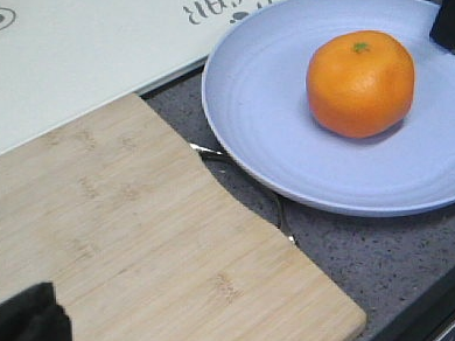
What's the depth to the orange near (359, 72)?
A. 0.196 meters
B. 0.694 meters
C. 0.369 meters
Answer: C.
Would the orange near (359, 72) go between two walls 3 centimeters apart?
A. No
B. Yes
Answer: A.
